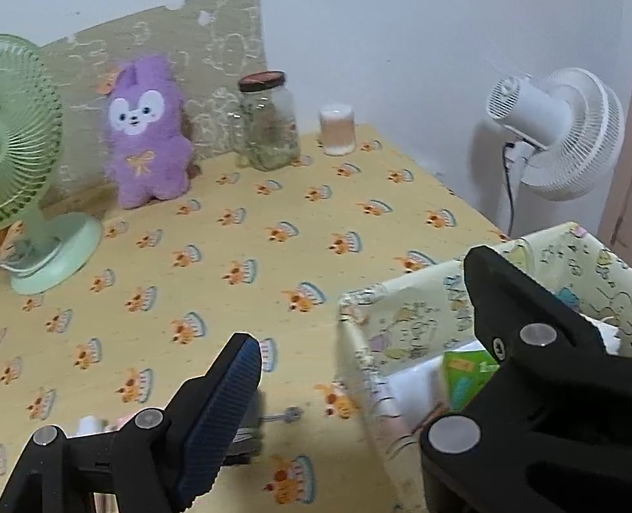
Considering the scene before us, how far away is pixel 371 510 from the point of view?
0.215 meters

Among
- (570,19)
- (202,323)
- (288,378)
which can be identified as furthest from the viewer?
(570,19)

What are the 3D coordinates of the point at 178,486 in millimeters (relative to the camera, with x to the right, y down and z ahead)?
(-31, 48, 70)

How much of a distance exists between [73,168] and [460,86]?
771 millimetres

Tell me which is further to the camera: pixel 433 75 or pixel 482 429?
pixel 433 75

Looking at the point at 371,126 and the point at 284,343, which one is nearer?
the point at 284,343

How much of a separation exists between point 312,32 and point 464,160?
1.509 ft

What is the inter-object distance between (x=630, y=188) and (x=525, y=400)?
131.3 cm

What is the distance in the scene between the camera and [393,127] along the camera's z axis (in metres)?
0.748

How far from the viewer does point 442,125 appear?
77.5 centimetres

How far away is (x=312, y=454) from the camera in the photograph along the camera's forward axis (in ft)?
0.832

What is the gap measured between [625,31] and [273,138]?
3.353 ft

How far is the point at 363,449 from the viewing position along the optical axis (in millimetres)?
251

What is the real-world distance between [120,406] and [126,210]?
13.97 inches

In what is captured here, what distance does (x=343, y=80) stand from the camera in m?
0.663

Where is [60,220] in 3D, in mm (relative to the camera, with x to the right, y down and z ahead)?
(-403, -47, 525)

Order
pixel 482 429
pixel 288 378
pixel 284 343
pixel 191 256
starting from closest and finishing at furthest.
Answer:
pixel 482 429
pixel 288 378
pixel 284 343
pixel 191 256

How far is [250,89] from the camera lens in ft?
1.716

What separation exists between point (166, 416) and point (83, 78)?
64.0 cm

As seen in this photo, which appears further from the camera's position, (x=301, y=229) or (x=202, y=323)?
(x=301, y=229)

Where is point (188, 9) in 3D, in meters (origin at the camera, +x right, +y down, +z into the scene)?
(-0.217, -0.377, 0.514)

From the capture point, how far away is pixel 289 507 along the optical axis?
22.5cm

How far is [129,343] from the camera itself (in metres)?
0.355
